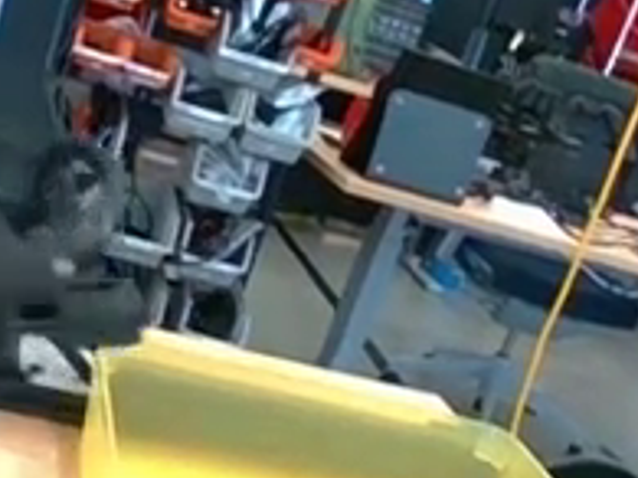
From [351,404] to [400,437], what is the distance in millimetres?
37

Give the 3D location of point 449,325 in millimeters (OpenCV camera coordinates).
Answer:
(423, 298, 3635)

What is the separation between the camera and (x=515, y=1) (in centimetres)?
487.9

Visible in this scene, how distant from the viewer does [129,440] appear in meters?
0.583

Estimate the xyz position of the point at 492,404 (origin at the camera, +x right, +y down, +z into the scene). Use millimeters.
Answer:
(512, 506, 3276)

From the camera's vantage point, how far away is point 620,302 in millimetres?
3189

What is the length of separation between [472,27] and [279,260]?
5.096ft

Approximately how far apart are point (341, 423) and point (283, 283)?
10.247ft

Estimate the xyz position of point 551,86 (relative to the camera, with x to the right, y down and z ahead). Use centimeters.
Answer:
(57.4, -37.4, 289.3)

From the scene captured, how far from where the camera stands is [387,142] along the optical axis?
225.3cm

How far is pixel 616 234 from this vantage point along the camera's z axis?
2.610 metres

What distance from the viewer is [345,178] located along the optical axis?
2.227 m

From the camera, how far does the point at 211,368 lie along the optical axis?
60.2cm

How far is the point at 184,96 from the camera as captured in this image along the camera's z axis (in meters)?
2.172

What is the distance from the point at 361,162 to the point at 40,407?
5.695ft

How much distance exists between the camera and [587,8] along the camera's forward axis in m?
4.920
